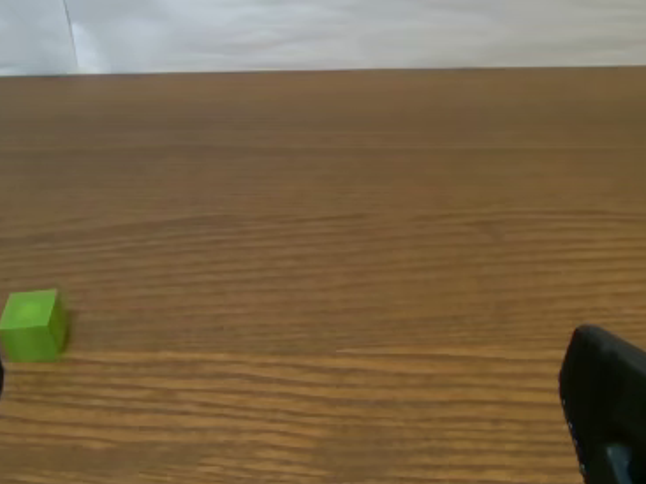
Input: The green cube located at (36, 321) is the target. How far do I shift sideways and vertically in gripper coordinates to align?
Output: Aligning the claw with the green cube located at (36, 321) in the gripper frame takes 128 mm left and 132 mm down.
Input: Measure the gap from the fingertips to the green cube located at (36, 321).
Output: The gap from the gripper tips to the green cube located at (36, 321) is around 237 mm.
